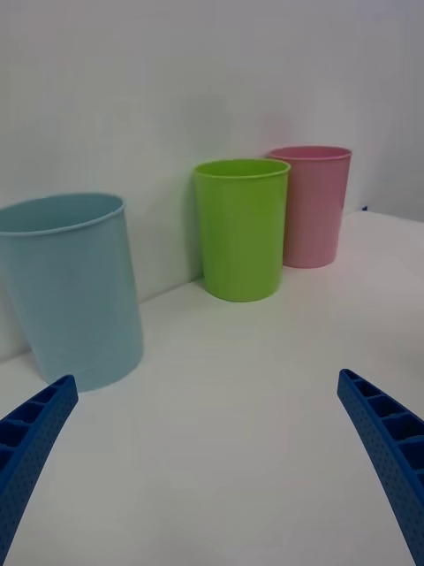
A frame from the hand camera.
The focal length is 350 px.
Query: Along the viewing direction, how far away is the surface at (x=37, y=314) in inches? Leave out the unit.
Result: 15.5
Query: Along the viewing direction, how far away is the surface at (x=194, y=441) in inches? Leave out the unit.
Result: 14.9
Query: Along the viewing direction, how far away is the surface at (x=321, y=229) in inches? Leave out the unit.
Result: 27.3
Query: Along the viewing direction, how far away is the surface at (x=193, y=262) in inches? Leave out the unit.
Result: 27.2
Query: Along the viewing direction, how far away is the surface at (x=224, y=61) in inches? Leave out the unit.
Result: 22.7
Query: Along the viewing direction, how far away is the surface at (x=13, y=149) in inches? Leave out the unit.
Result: 17.3
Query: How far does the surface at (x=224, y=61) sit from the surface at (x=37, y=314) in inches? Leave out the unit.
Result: 19.6
